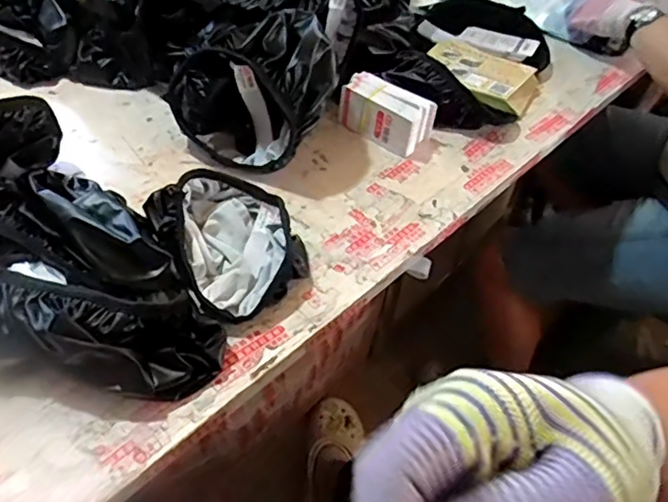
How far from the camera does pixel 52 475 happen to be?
16.77 inches

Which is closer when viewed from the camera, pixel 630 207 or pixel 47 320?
pixel 47 320

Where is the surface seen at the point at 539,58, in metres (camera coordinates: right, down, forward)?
(0.296, -0.280, 0.870)

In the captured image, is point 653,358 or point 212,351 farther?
point 653,358

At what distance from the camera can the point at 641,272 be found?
3.231ft

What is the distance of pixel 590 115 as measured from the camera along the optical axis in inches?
32.69

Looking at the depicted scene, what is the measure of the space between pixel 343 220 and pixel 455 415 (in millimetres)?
456

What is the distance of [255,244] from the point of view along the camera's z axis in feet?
1.906

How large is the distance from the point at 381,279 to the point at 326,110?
0.306 m

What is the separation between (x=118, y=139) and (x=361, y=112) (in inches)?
11.87

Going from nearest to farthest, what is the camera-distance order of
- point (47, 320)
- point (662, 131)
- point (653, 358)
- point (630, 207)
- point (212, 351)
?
point (47, 320) → point (212, 351) → point (630, 207) → point (662, 131) → point (653, 358)

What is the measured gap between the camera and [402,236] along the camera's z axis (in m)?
0.631

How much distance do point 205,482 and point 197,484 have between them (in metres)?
0.014

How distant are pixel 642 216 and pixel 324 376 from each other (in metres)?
0.626

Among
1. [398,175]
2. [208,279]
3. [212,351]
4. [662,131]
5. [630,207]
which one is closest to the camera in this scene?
[212,351]

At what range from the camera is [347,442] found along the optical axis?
124.6cm

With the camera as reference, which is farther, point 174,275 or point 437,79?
point 437,79

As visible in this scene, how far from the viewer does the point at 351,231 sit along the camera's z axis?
63.1 cm

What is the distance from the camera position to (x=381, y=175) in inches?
27.54

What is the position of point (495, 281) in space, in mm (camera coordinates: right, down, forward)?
(302, 54, 1161)

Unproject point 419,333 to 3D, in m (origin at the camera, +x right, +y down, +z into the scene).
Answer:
(0.213, 0.207, 1.560)

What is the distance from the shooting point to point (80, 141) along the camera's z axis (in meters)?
0.702

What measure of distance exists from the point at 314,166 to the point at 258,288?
21.4 centimetres
